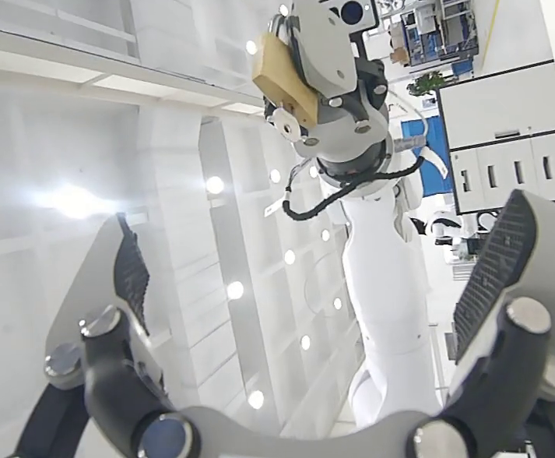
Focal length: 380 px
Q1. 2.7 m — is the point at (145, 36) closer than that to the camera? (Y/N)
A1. N

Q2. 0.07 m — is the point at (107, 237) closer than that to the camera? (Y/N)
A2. N

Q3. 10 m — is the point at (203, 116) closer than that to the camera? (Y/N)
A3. Y

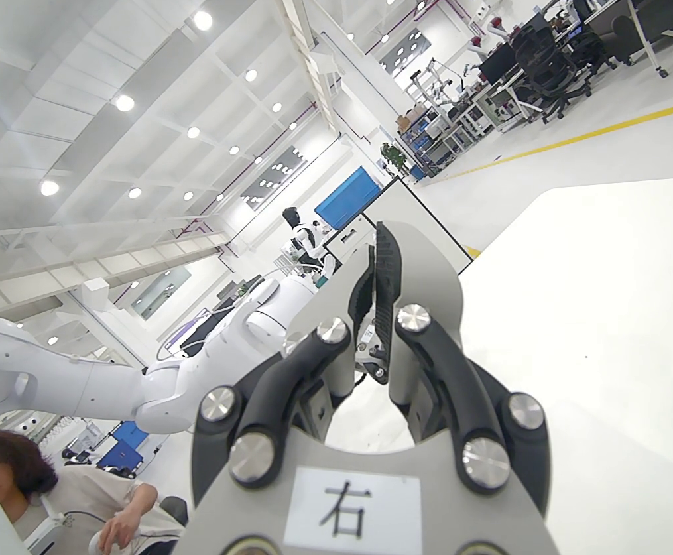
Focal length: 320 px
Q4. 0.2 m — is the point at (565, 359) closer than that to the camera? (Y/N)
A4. N

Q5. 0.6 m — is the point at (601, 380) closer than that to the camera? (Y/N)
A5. Y

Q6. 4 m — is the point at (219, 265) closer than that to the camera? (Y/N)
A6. N

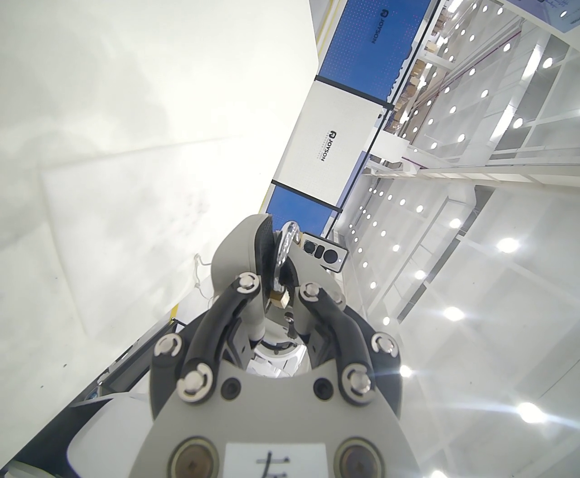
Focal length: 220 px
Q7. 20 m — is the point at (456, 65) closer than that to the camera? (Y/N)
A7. Y

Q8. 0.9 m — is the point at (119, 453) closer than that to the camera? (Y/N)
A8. Y

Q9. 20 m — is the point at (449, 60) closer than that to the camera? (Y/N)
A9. Y

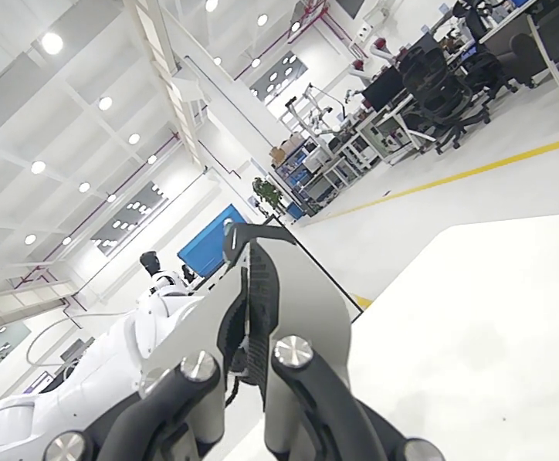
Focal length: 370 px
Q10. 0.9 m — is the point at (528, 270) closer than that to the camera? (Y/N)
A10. Y

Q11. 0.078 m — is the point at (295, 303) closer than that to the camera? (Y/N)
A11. N

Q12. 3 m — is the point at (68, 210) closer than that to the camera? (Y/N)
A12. N

